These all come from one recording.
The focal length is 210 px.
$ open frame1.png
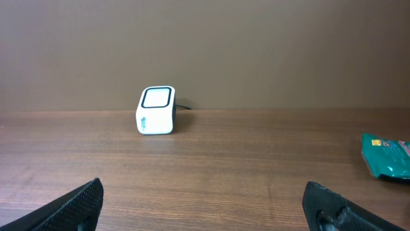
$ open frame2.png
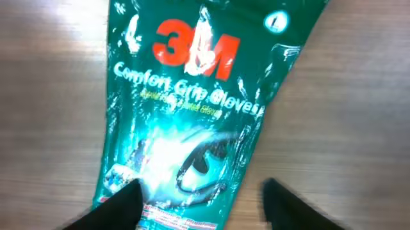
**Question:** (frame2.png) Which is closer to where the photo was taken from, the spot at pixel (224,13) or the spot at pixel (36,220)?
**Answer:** The spot at pixel (224,13) is closer.

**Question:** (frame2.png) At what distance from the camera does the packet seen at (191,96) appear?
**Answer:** Looks like 16.1cm.

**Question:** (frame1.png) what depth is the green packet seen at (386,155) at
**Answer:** It's roughly 35.4cm from the lens.

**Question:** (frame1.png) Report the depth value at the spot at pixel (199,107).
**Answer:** The spot at pixel (199,107) sits about 64.9cm away.

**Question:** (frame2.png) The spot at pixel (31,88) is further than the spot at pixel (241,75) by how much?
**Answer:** The spot at pixel (31,88) sits 2.8cm further back.

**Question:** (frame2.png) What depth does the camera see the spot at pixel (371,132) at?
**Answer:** Roughly 18.4cm from the viewpoint.

